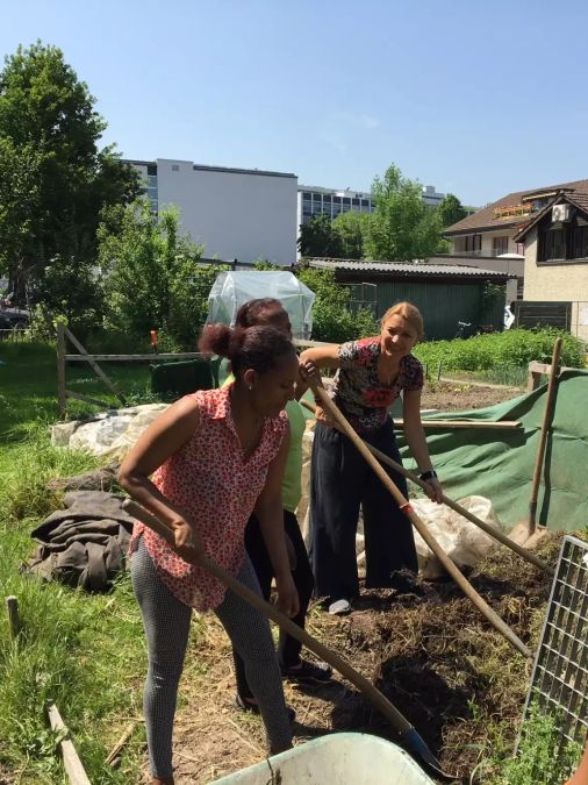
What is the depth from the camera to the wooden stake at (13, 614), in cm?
369.7
